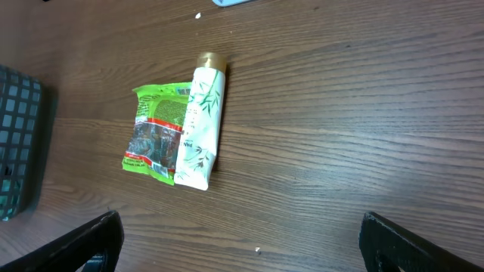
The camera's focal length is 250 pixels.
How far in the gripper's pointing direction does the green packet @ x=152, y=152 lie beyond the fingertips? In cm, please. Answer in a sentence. Measured along the approach axis, the fingertips are short of the green packet @ x=152, y=152 by 29.4 cm.
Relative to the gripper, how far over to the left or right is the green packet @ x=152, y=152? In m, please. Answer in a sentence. The lateral shift required before the jaws line up with the green packet @ x=152, y=152 is 0.151 m left.
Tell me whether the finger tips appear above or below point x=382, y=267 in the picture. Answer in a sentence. The finger tips appear above point x=382, y=267 in the picture.
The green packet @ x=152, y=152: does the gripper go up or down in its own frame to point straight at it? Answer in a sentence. In the gripper's own frame, pointing straight at the green packet @ x=152, y=152 requires the gripper to move down.
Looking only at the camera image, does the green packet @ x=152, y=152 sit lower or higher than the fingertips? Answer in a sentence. The green packet @ x=152, y=152 is higher in the camera image.
